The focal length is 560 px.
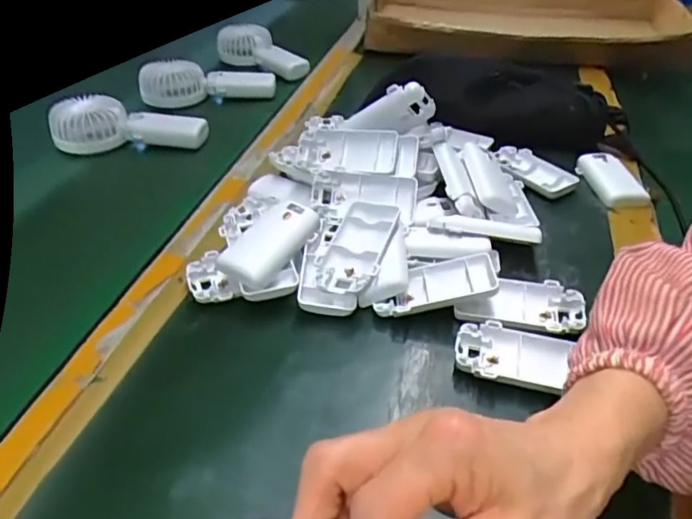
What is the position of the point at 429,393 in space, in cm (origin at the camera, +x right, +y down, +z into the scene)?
(5.6, 9.0, 37.5)

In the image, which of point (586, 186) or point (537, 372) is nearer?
point (537, 372)

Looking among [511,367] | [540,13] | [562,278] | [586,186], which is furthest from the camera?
[540,13]

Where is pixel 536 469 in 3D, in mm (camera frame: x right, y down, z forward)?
(67, 74, 199)

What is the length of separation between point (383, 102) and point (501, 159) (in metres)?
0.168

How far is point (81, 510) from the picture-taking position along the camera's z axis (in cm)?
30.6

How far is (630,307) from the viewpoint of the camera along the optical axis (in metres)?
0.268

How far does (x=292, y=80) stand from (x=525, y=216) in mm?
560

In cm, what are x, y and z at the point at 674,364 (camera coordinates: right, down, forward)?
(14.5, 4.6, 24.7)

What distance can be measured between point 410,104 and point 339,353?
26.9cm

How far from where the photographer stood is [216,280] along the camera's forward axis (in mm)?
463

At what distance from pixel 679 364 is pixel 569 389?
5.2 centimetres

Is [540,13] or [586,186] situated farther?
[540,13]

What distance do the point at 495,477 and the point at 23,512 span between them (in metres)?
0.258

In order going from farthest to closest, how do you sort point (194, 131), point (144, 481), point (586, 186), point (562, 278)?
point (194, 131) > point (586, 186) > point (562, 278) > point (144, 481)

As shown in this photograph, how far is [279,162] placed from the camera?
0.581 metres

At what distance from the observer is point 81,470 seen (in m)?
0.321

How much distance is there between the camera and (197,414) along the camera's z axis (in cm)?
35.7

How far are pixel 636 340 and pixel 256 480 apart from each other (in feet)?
0.708

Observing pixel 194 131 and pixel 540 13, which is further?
pixel 540 13

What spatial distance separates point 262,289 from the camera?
42.4 centimetres

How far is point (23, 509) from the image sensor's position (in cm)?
30.5

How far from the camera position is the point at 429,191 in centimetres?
54.9
